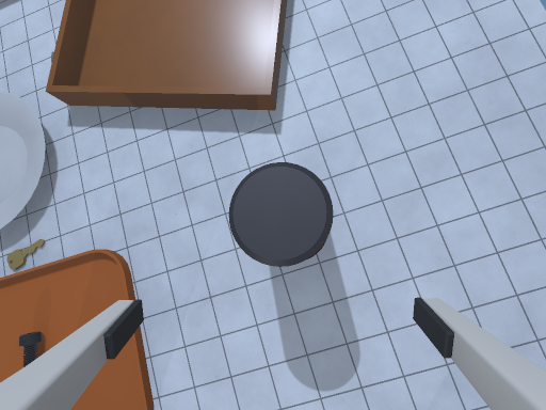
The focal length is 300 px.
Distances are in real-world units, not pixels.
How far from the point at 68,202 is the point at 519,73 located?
19.61 inches

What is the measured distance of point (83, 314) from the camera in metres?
0.321

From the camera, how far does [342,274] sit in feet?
0.948

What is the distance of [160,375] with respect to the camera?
0.301 metres

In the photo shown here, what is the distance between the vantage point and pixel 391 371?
0.884 feet

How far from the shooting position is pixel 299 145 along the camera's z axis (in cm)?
31.6

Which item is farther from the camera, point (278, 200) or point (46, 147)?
point (46, 147)

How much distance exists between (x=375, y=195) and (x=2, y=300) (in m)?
0.426

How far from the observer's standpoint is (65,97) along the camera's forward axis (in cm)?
34.9

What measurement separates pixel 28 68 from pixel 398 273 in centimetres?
51.0

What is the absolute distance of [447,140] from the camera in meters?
0.293

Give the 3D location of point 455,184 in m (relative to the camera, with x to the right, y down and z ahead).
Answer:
(0.174, -0.020, 0.286)

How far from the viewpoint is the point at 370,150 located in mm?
304

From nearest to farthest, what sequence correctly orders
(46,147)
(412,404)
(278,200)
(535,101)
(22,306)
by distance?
(278,200) → (412,404) → (535,101) → (22,306) → (46,147)

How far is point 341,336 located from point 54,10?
534 mm

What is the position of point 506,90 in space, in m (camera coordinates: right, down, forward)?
(0.227, -0.112, 0.292)
